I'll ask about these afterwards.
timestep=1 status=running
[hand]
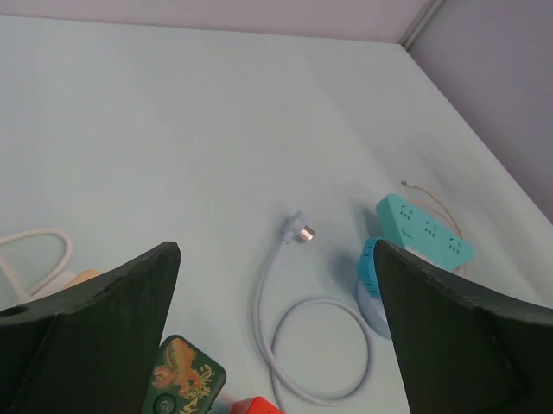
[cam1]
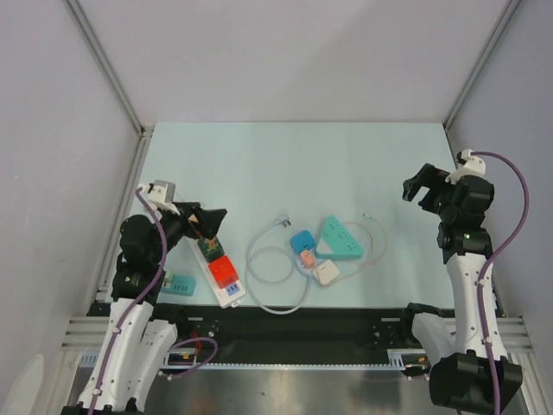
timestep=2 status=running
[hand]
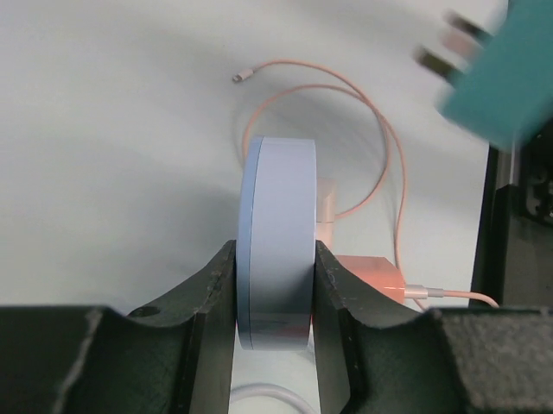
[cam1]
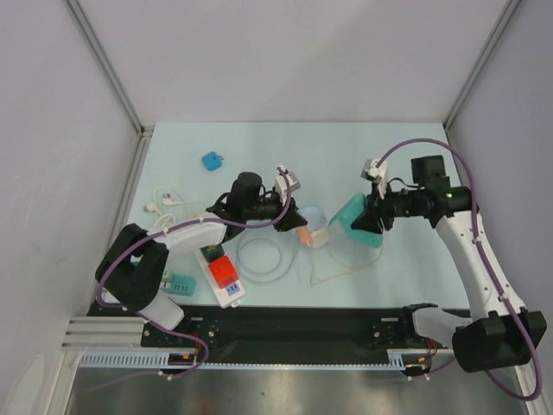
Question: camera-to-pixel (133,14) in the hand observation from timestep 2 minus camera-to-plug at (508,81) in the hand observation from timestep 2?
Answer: about 0.213 m

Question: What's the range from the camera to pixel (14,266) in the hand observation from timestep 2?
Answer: about 0.226 m

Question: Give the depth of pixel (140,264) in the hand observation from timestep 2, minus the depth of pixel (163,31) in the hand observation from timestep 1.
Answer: -0.335 m

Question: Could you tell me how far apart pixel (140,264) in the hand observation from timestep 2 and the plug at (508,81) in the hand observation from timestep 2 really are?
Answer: about 0.237 m

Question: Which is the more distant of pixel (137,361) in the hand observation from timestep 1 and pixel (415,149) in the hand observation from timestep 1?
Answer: pixel (415,149) in the hand observation from timestep 1

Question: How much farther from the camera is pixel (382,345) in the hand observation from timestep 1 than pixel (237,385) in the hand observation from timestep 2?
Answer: 0.170 m

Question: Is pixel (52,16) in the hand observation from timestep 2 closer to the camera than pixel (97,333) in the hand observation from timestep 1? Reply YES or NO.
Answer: NO

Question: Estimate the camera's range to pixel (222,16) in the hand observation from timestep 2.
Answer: about 0.345 m

